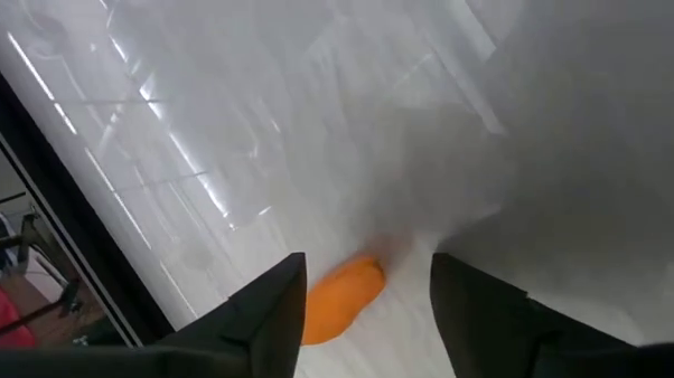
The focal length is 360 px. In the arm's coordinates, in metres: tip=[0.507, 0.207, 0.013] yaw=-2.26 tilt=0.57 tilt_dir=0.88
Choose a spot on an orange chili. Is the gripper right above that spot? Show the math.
Orange chili: at (339, 301)
Where the gripper would land: (380, 264)
Gap right in the picture ≈ -0.008 m
Gap up in the picture ≈ -0.012 m
Picture right, in the arm's axes = (cos(yaw), sin(yaw)) = (cos(-2.26), sin(-2.26)) = (-0.636, -0.772)
Picture up, in the arm's axes = (-sin(yaw), cos(yaw)) = (0.772, -0.636)
Move = gap right · picture right + gap up · picture up = -0.008 · (-0.636, -0.772) + (-0.012) · (0.772, -0.636) = (-0.004, 0.014) m
Target = tip + move = (0.507, 0.207) + (-0.004, 0.014) = (0.503, 0.221) m
Length of the move = √((-0.004)² + 0.014²) = 0.015 m
Lined up (within 0.02 m)? 0.015 < 0.02, so yes
